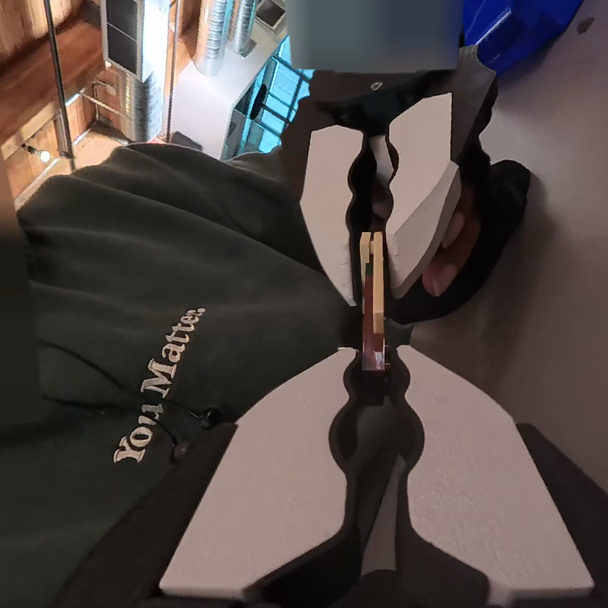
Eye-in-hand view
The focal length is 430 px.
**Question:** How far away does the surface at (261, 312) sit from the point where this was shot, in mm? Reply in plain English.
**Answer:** The surface at (261, 312) sits 355 millimetres from the camera.

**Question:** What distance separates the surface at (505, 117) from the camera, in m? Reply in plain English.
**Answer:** The range from the camera to the surface at (505, 117) is 0.433 metres.

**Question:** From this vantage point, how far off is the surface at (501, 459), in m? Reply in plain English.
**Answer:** The surface at (501, 459) lies at roughly 0.076 metres from the camera.

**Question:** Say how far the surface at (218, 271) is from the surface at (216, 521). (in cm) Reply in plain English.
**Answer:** As the crow flies, the surface at (218, 271) to the surface at (216, 521) is 32.1 centimetres.

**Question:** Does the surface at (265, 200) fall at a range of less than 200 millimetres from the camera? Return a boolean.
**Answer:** False

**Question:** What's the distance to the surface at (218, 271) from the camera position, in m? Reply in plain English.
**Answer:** In camera coordinates, the surface at (218, 271) has a depth of 0.383 metres.

